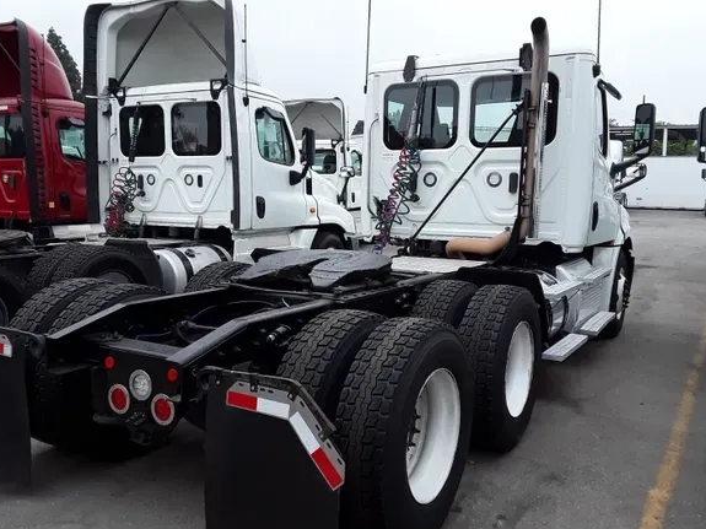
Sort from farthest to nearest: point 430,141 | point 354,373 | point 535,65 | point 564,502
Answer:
point 430,141
point 535,65
point 564,502
point 354,373

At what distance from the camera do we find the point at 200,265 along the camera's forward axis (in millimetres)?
7447

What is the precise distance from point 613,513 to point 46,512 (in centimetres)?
300

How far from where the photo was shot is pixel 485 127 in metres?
6.02

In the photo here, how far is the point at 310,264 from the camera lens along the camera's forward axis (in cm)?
424

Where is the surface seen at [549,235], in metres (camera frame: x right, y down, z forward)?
(1.74, -0.26, 5.97)

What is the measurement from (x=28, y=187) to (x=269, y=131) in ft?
9.77

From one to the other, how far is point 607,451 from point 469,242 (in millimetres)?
2181

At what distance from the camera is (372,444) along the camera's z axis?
2.79 meters

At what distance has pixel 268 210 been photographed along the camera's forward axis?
8276 mm

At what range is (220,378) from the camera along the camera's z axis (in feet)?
8.58

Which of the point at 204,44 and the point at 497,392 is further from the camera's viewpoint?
the point at 204,44

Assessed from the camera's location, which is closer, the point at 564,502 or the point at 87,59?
the point at 564,502

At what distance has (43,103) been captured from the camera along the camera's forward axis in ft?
27.0

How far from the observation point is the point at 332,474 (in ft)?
8.33

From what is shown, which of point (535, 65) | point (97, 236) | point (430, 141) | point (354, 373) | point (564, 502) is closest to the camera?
point (354, 373)

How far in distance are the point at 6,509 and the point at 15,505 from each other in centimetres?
6

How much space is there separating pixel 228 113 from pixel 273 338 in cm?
490

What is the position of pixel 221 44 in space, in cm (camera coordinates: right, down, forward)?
(-157, -263, 807)

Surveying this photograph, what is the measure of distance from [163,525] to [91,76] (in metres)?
6.28

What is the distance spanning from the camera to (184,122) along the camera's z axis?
26.1ft

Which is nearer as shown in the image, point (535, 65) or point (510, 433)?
point (510, 433)

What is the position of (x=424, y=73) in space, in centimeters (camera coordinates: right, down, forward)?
(66, -177, 620)
